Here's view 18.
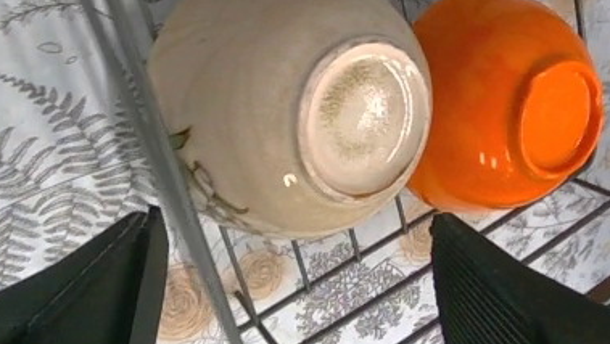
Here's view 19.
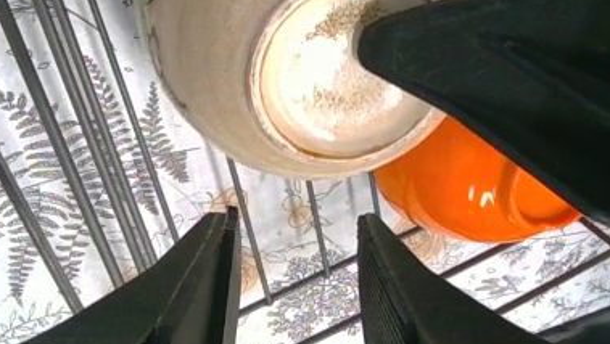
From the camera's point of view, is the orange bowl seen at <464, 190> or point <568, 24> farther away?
the orange bowl seen at <464, 190>
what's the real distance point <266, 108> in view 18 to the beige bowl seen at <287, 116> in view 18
approx. 0.7 cm
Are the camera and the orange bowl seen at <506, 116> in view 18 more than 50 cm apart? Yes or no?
no
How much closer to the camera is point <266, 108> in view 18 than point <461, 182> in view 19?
5.0 cm
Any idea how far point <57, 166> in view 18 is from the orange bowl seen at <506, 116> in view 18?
approx. 18.9 cm
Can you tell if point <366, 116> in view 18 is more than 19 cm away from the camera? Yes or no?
yes
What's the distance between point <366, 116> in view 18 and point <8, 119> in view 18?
approx. 13.8 cm
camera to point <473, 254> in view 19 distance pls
approx. 40.6 cm
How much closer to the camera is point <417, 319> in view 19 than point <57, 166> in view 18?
19.3 cm
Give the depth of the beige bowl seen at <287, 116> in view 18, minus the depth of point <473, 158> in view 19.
-4.4 cm
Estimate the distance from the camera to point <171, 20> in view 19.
approx. 18.8 cm
